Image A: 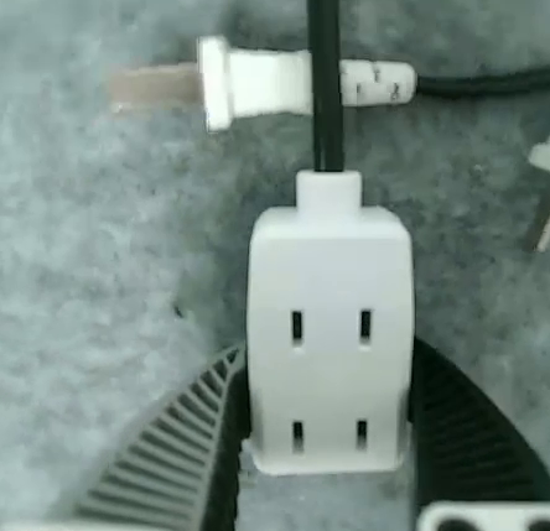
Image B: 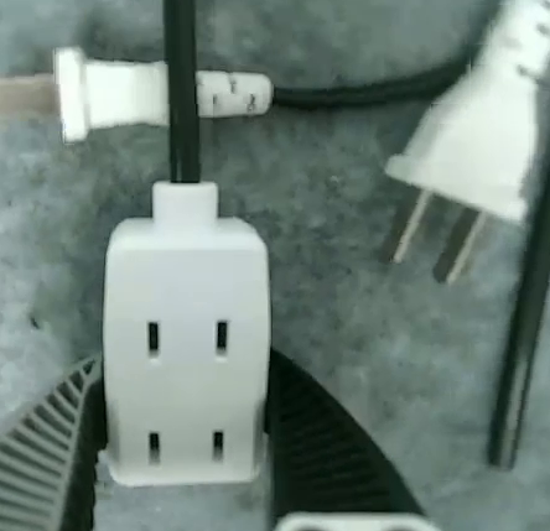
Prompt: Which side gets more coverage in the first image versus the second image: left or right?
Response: left

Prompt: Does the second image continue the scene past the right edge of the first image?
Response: yes

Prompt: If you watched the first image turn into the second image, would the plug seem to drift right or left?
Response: left

